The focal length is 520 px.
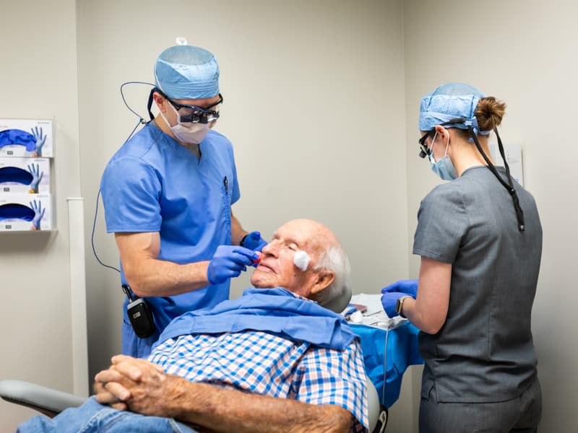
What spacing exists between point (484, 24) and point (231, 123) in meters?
1.21

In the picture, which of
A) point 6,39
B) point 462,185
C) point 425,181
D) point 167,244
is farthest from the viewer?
point 425,181

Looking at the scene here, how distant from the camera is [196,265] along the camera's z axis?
5.24 feet

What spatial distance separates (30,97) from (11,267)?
2.29 feet

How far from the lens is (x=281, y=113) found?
2635 millimetres

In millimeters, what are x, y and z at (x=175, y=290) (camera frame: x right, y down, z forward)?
(-345, 224, 1585)

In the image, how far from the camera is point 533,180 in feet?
6.18

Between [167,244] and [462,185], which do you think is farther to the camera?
[167,244]

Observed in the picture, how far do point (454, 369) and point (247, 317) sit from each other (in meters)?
0.59

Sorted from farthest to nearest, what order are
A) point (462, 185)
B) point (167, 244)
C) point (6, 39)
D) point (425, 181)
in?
1. point (425, 181)
2. point (6, 39)
3. point (167, 244)
4. point (462, 185)

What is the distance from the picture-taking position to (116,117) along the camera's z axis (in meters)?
2.40

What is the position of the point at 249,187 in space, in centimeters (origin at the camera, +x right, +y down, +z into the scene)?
(-20, -15, 261)

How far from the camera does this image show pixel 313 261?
159 centimetres

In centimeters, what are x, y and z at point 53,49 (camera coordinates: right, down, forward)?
(-96, -68, 213)

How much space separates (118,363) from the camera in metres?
1.14

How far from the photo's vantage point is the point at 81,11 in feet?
7.61

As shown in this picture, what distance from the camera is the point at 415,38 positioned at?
8.80ft

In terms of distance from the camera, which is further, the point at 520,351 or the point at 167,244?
the point at 167,244

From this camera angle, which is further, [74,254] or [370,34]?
[370,34]

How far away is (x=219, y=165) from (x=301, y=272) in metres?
0.58

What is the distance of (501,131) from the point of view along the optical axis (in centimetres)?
205

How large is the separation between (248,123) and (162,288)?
123cm

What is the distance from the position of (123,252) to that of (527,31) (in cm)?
161
